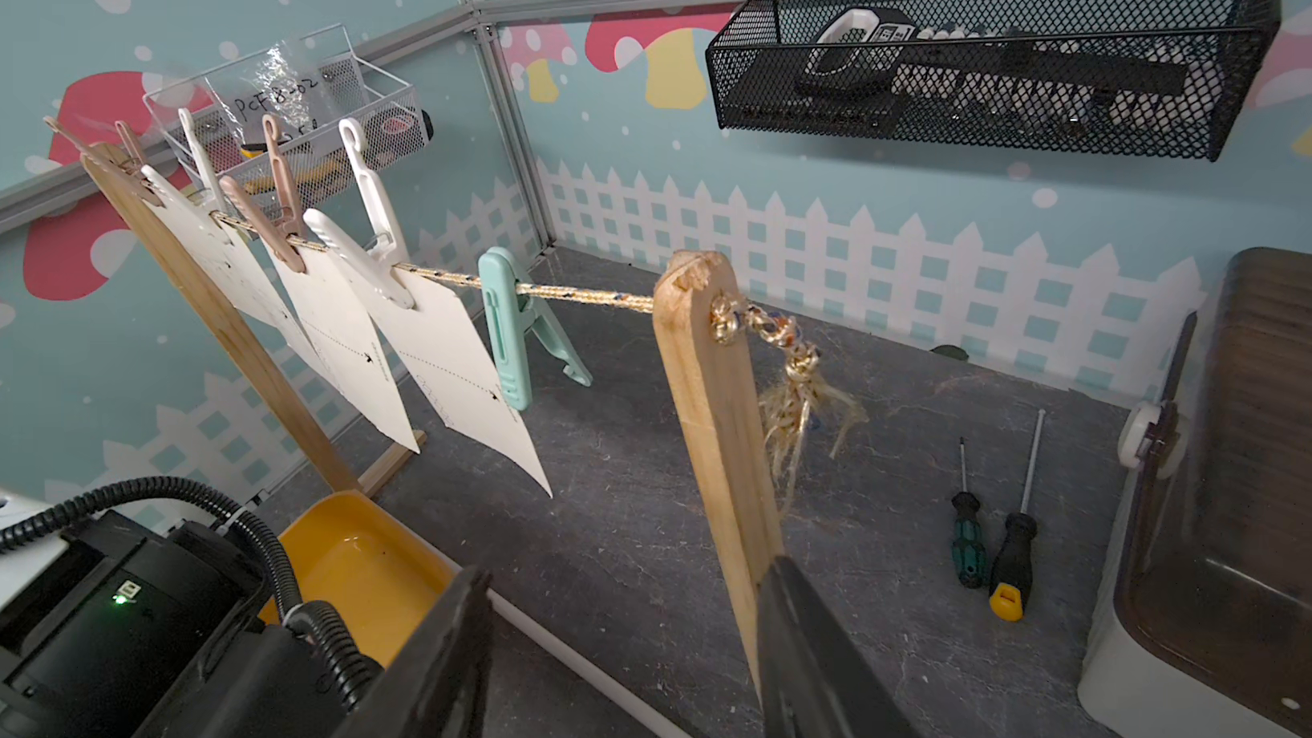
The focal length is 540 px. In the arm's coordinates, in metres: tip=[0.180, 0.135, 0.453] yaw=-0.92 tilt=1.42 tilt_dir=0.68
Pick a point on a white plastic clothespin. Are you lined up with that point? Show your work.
White plastic clothespin: at (374, 262)
Where the gripper would land if it went straight down: below the picture
Offset right in the picture ≈ -0.109 m
Offset up in the picture ≈ 0.149 m
Picture right, in the arm's axes = (cos(yaw), sin(yaw)) = (cos(-0.92), sin(-0.92)) = (0.606, -0.796)
Picture up, in the arm's axes = (-sin(yaw), cos(yaw)) = (0.796, 0.606)
Move = offset right × picture right + offset up × picture up = -0.109 × (0.606, -0.796) + 0.149 × (0.796, 0.606) = (0.053, 0.177) m
Target = tip + move = (0.180, 0.135) + (0.053, 0.177) = (0.233, 0.312) m
Distance to move = √(0.053² + 0.177²) = 0.185 m
Lined up (within 0.02 m)? 0.185 ≥ 0.02, so no
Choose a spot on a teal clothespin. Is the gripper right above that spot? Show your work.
Teal clothespin: at (513, 319)
Where the gripper would land if it went straight down: below the picture
Offset right in the picture ≈ -0.040 m
Offset up in the picture ≈ 0.104 m
Picture right, in the arm's axes = (cos(yaw), sin(yaw)) = (cos(-0.92), sin(-0.92)) = (0.606, -0.796)
Picture up, in the arm's axes = (-sin(yaw), cos(yaw)) = (0.796, 0.606)
Move = offset right × picture right + offset up × picture up = -0.040 × (0.606, -0.796) + 0.104 × (0.796, 0.606) = (0.059, 0.095) m
Target = tip + move = (0.180, 0.135) + (0.059, 0.095) = (0.239, 0.230) m
Distance to move = √(0.059² + 0.095²) = 0.112 m
Lined up (within 0.02 m)? 0.112 ≥ 0.02, so no
